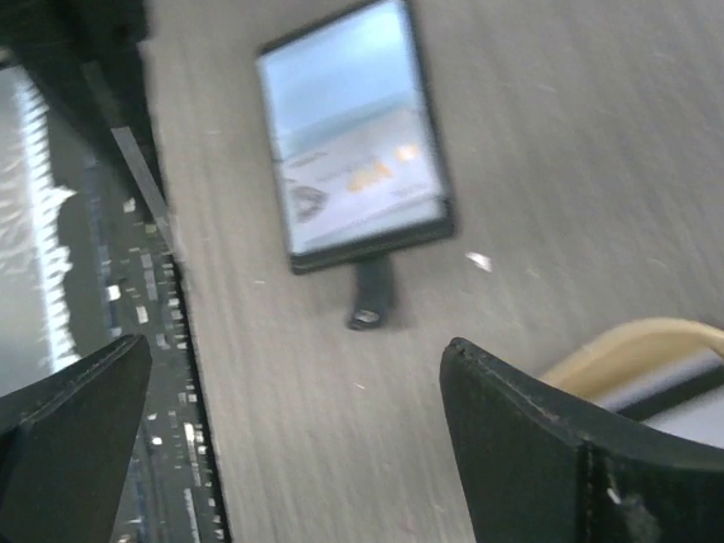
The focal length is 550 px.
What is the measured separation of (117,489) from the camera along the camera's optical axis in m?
0.120

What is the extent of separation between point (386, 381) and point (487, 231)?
99mm

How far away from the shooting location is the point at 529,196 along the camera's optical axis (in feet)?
0.978

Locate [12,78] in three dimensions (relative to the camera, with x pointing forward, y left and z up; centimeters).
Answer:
(46.3, 31.5, 17.5)

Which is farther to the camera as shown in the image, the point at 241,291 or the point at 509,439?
the point at 241,291

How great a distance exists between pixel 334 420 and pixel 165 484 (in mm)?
131

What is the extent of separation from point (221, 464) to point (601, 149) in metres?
0.283

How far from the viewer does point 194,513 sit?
1.116 feet

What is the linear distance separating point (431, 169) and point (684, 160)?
0.387ft

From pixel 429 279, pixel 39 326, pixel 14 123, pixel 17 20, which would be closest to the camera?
pixel 17 20

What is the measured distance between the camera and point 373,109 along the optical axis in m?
0.326

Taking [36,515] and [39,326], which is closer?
[36,515]

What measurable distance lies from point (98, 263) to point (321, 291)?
0.187m

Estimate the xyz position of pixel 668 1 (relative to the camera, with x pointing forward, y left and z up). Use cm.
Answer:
(28.8, -15.0, 13.2)

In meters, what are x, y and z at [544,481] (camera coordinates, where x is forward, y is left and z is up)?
(0.090, -0.029, -0.034)

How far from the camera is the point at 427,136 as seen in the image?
1.029ft

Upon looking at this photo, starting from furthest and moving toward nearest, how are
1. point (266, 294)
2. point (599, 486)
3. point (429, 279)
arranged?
point (266, 294)
point (429, 279)
point (599, 486)

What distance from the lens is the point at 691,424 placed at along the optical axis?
0.248 metres

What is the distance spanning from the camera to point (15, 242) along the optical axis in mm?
432

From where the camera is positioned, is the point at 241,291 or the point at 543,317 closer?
the point at 543,317

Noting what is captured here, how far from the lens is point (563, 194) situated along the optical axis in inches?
11.50

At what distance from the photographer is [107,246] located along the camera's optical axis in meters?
0.396

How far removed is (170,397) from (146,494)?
0.222 feet
